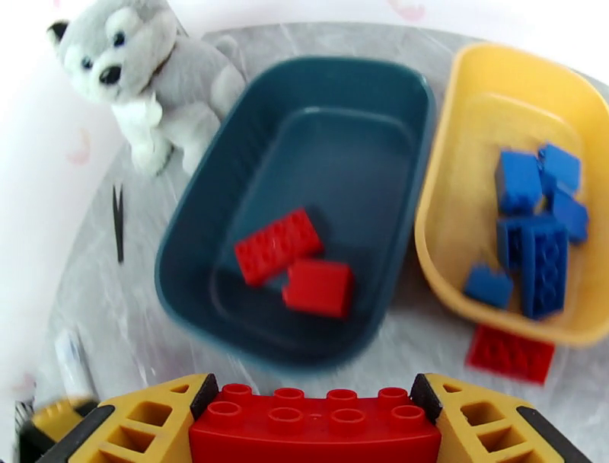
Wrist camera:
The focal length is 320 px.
Q: camera to the long red brick @ (316, 439) distance pls
(A) 0.9 inches
(B) 1.4 inches
(C) 2.2 inches
(D) 3.5 inches
A: (C)
Q: camera to the spot at (399, 342) distance pls
(A) 4.4 inches
(B) 16.0 inches
(C) 8.4 inches
A: (C)
Q: camera to the spot at (200, 191) distance pls
(A) 19.2 inches
(B) 9.4 inches
(C) 4.7 inches
A: (B)
Q: camera to the spot at (138, 91) distance pls
(A) 35.1 inches
(B) 21.9 inches
(C) 8.5 inches
(D) 13.6 inches
A: (C)
Q: camera to the spot at (76, 116) distance pls
(A) 14.1 inches
(B) 6.6 inches
(C) 3.1 inches
(D) 1.4 inches
A: (A)
